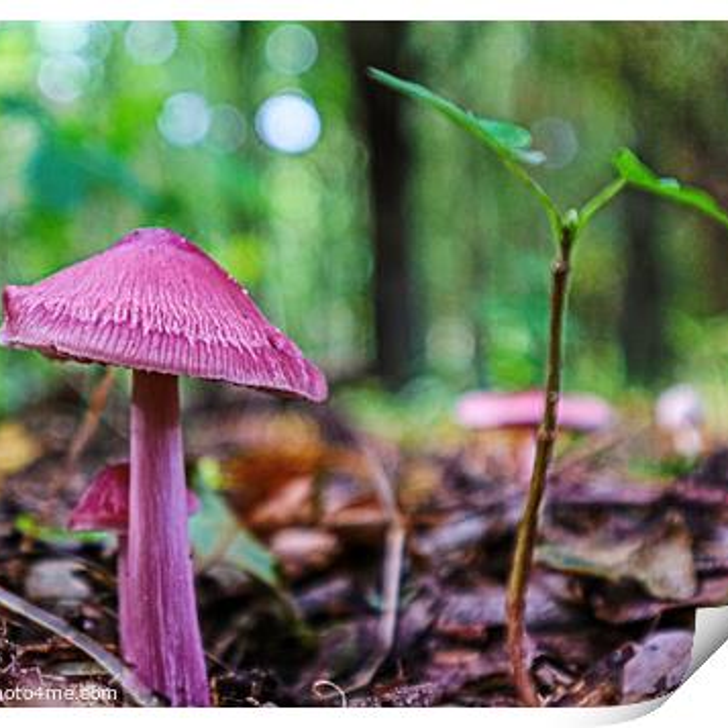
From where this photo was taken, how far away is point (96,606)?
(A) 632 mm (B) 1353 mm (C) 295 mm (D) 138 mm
C

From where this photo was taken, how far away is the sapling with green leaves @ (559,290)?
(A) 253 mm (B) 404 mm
A

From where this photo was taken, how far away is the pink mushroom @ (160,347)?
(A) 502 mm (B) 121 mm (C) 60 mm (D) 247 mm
D

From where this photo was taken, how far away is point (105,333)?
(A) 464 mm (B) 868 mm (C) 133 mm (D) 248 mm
D

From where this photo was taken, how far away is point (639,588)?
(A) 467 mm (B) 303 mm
B

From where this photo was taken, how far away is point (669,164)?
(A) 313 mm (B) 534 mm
A

